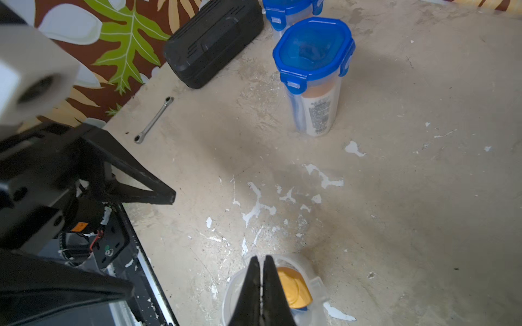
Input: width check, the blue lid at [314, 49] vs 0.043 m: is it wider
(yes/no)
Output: yes
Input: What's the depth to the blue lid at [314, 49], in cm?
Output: 20.7
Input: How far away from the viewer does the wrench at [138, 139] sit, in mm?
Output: 452
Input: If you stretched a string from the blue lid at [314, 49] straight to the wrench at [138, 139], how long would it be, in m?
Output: 0.441
